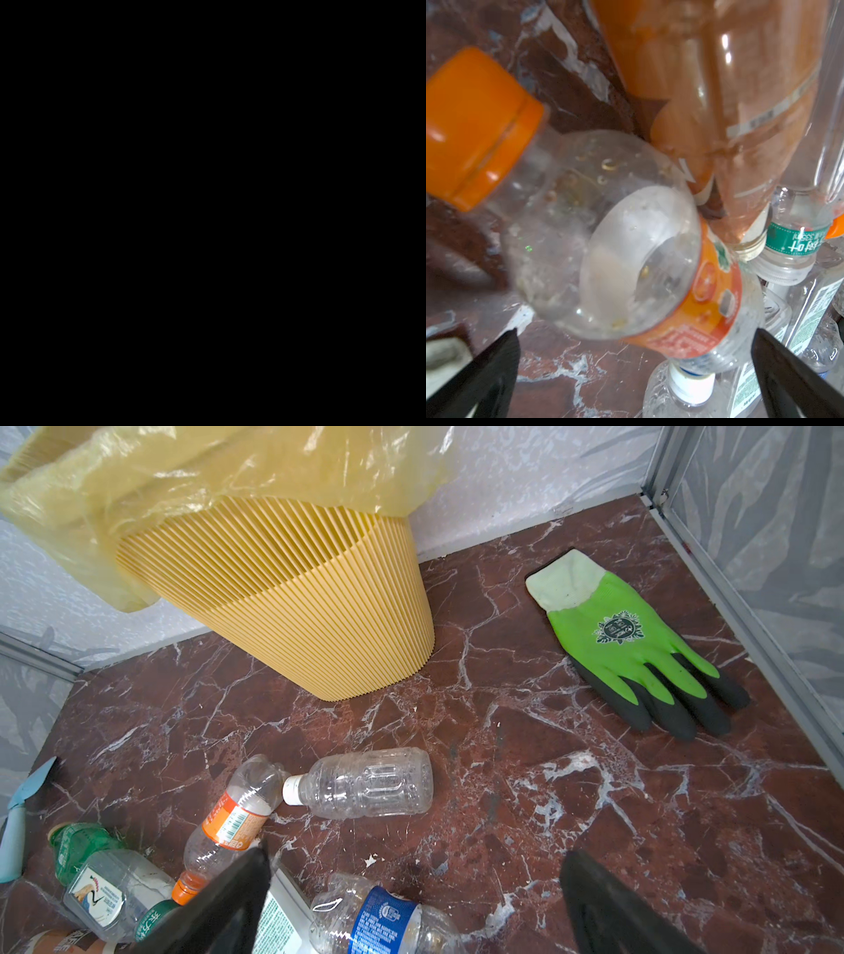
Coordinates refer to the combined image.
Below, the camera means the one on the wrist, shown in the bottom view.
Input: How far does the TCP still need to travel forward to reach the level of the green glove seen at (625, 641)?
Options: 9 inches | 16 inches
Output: 9 inches
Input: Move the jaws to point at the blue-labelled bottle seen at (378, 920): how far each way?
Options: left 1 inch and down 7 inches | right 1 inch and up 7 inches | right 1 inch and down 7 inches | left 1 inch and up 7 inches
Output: left 1 inch and down 7 inches
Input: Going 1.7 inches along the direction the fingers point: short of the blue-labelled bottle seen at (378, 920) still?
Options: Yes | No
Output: Yes
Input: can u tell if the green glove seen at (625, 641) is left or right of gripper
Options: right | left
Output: right
